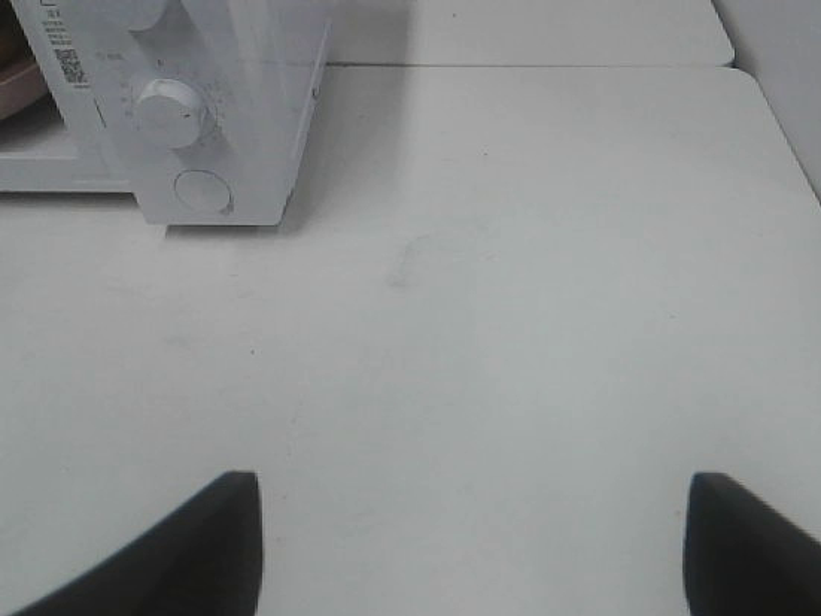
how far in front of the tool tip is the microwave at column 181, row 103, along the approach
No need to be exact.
approx. 35cm
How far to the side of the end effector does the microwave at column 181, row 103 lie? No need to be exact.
16cm left
